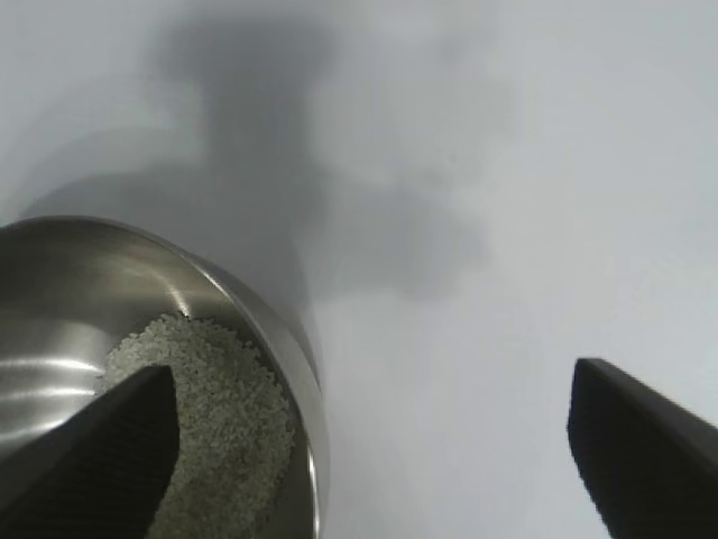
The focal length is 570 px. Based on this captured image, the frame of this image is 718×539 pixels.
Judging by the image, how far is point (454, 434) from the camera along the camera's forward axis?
26.9 cm

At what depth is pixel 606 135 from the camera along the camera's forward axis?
0.860ft

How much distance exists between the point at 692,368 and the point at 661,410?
0.182 metres

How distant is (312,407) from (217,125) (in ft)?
0.533

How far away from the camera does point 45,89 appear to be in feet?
1.066

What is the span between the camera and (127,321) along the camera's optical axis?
0.292 m

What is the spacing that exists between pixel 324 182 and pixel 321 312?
0.065 meters

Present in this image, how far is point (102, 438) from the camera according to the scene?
0.297 feet

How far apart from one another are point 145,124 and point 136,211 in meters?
0.047

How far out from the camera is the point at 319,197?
289mm

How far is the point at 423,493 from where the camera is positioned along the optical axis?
0.889 ft

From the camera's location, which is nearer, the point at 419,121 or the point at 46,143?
the point at 419,121

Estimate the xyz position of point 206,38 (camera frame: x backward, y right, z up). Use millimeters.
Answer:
(-306, -82, 115)

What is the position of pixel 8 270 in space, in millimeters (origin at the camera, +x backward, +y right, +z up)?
(-239, -146, -5)

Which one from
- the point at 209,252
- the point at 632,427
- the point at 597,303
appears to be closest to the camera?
the point at 632,427

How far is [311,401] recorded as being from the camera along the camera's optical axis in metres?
0.220

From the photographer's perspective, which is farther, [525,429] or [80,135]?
[80,135]

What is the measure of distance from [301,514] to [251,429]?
0.152 ft

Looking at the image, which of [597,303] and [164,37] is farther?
[164,37]

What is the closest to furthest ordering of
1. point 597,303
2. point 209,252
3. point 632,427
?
point 632,427 → point 597,303 → point 209,252

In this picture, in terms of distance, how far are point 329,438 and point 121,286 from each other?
12.5cm

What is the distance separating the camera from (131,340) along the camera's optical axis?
29.4 centimetres

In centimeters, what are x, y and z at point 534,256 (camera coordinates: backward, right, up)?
(-26.6, 7.9, 0.0)
